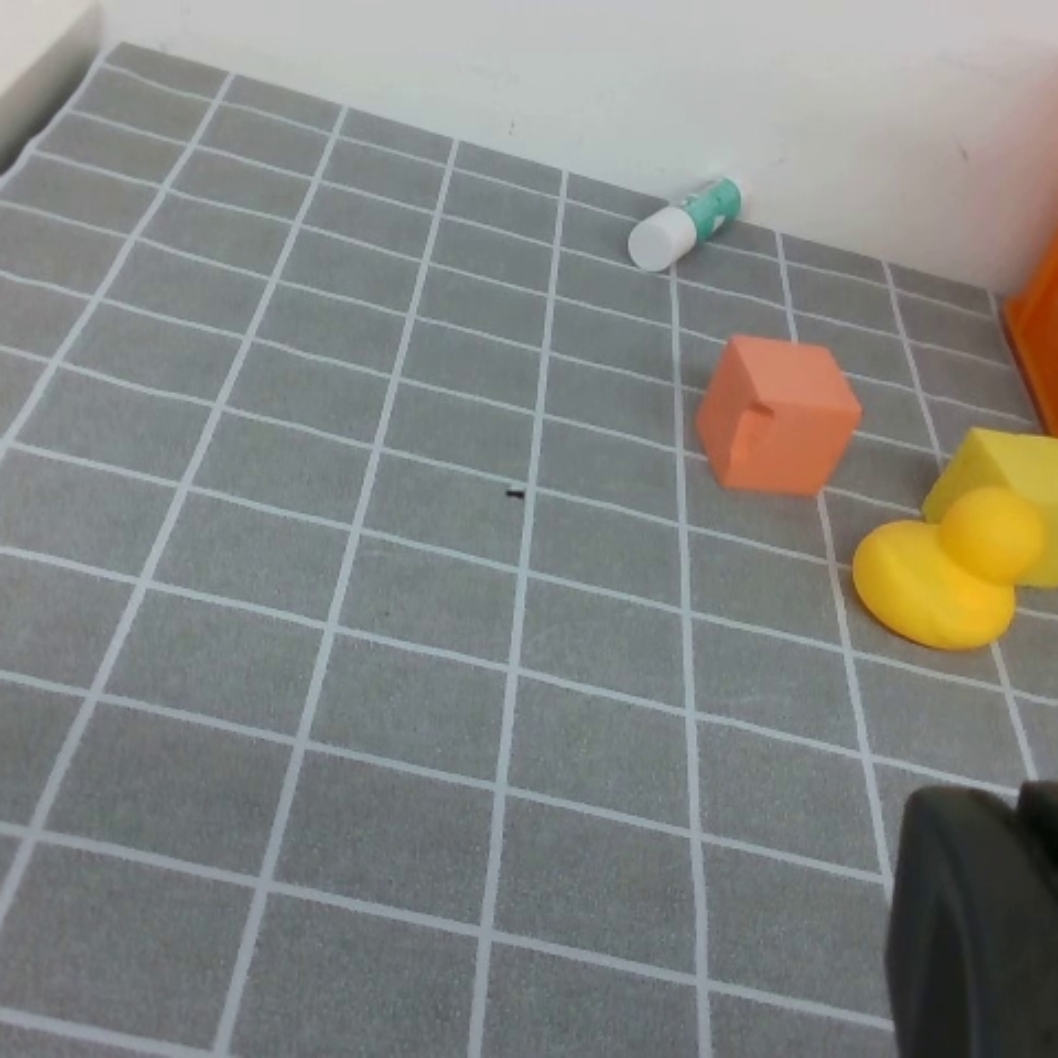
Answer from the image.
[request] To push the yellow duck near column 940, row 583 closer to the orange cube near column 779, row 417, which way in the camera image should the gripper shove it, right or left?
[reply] Left.
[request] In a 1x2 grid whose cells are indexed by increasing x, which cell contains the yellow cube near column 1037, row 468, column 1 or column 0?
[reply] Column 1.
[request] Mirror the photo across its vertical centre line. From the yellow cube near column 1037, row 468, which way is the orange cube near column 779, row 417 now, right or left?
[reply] Right.
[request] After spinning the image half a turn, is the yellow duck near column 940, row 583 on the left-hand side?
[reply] Yes.
